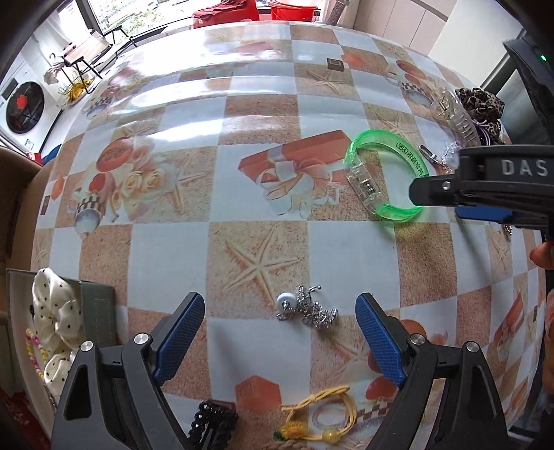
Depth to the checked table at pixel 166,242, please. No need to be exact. 14 cm
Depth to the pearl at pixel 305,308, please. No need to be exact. 13 cm
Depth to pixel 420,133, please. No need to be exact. 17 cm
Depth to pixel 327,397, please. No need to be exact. 11 cm
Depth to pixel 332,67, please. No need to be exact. 18 cm
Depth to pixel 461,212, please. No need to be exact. 14 cm
